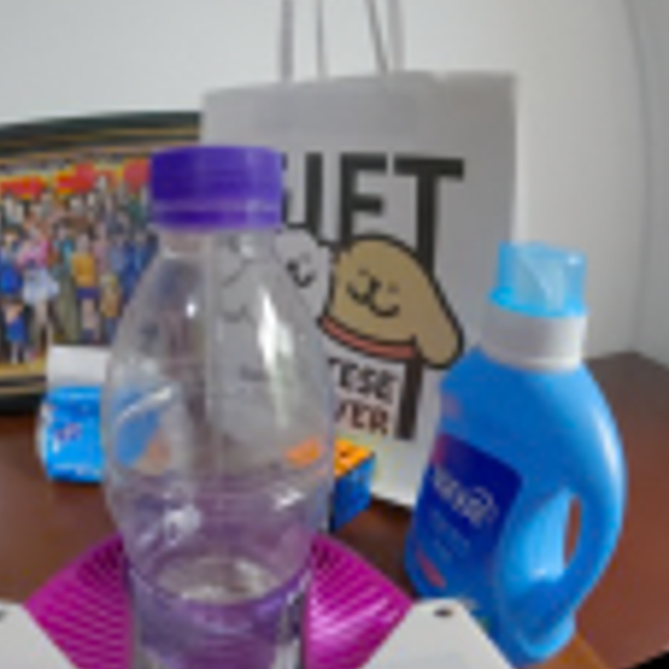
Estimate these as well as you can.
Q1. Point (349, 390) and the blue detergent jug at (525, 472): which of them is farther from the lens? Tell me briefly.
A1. I think point (349, 390).

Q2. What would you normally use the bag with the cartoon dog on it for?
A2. Carrying shopping or gifts

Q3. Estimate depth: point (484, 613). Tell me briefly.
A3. Roughly 262mm.

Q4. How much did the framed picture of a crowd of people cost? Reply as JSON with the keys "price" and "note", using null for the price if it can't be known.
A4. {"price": null, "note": "The photo can't show what the framed picture cost."}

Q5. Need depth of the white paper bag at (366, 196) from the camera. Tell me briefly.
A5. It's roughly 380mm from the lens.

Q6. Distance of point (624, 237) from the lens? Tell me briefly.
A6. Its depth is about 984mm.

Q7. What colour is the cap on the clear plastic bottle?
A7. The cap on the clear bottle is purple.

